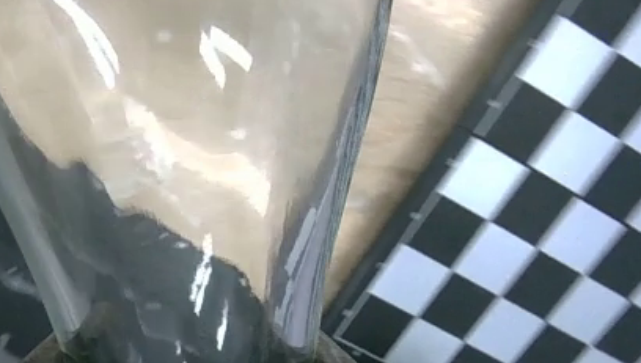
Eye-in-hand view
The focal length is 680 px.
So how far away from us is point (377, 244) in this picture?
It's about 41.1 cm away.

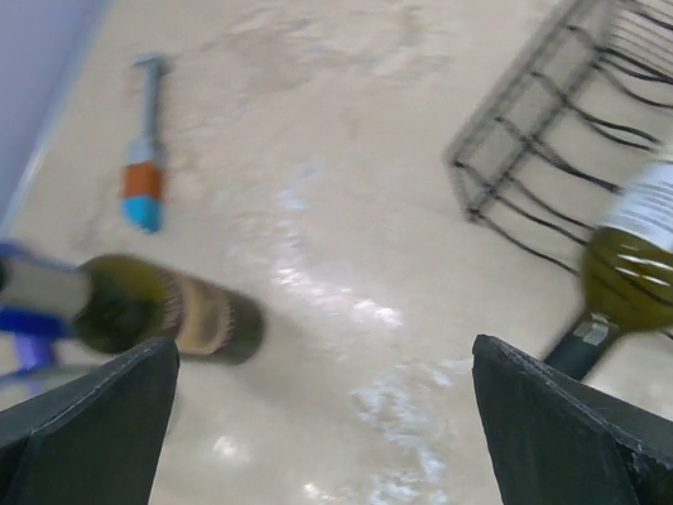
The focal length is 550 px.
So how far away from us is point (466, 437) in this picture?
It's about 46.0 cm away.

